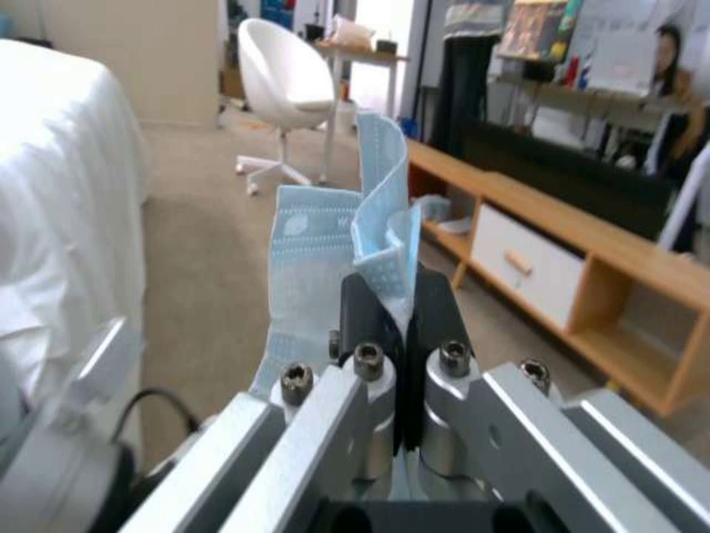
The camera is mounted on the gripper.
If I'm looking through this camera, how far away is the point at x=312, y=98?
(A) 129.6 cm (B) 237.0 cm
(B)
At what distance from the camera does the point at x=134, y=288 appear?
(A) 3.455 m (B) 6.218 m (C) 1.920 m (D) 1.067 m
(D)
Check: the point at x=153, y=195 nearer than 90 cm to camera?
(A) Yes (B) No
(B)
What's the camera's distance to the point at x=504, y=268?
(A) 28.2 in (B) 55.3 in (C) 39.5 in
(B)
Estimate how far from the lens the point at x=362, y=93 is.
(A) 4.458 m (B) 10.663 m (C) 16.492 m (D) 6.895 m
(A)
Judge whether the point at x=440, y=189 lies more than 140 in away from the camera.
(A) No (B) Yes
(A)
